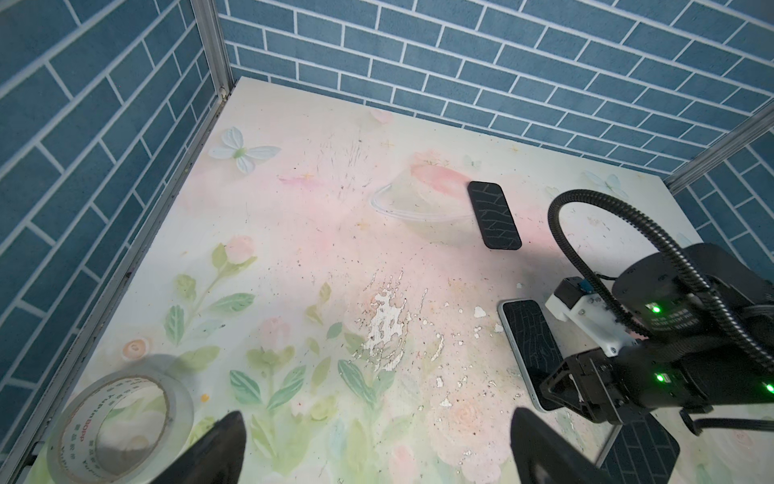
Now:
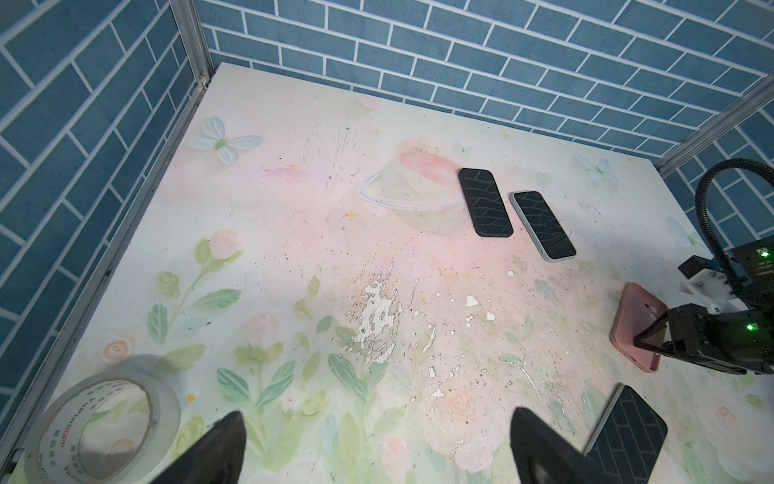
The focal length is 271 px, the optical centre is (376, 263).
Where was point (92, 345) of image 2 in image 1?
[112, 344]
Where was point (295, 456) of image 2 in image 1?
[304, 460]
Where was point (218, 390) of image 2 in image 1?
[230, 391]
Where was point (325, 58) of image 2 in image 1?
[340, 74]
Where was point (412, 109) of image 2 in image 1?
[422, 123]
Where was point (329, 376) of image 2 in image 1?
[338, 382]
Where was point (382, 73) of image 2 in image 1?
[395, 88]
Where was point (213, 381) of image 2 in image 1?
[226, 382]
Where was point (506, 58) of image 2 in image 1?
[515, 76]
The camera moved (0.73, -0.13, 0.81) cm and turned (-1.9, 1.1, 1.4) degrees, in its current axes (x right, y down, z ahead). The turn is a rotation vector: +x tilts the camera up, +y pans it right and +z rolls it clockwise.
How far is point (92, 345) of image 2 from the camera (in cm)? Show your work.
In image 1: (112, 344)
Lens distortion: small
With the camera's turn undone = (112, 344) rotated by (1.9, -1.1, -1.4) degrees = (106, 342)
Disparity in x = 106 - 92 = 14 px
Pixels from centre = 106 - 376 = -270 px
Depth = (focal length * move right - pixels from centre * move ahead) / disparity = (271 * 0.73 - (-270) * 0.81) / 14 = (197.83 - (-218.7)) / 14 = 416.53 / 14 = 29.8 cm
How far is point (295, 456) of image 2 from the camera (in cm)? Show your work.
In image 1: (304, 460)
Lens distortion: small, but non-square pixels can throw off triangulation
Depth ≈ 29.0 cm
